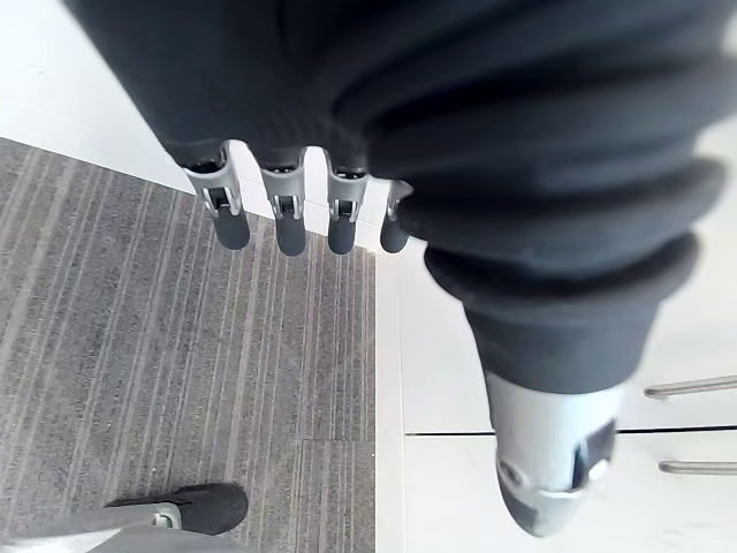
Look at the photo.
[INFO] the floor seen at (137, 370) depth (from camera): 538 mm
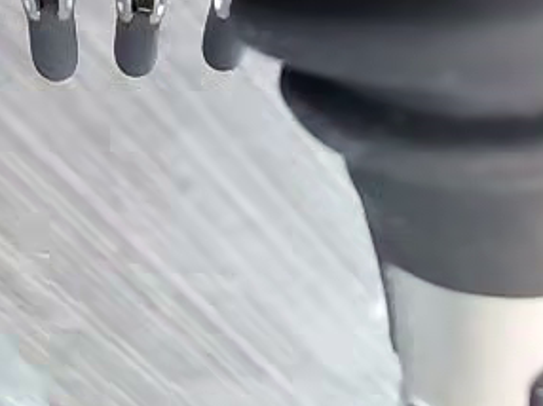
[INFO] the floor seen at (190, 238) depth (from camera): 765 mm
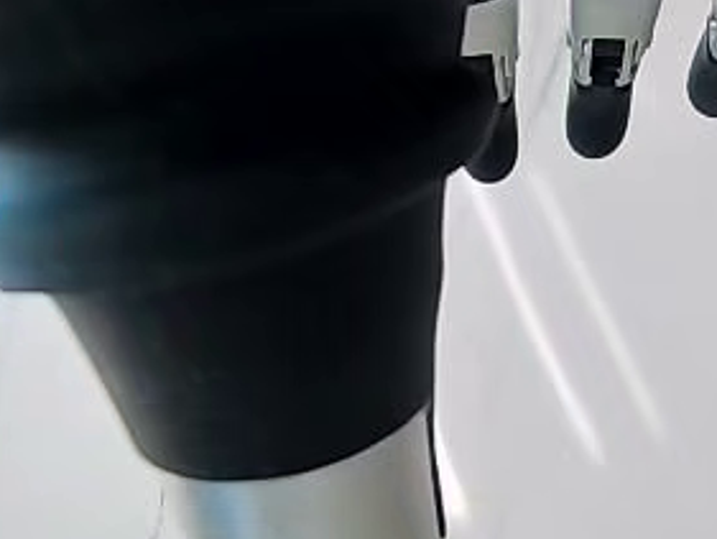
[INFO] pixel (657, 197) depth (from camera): 705 mm
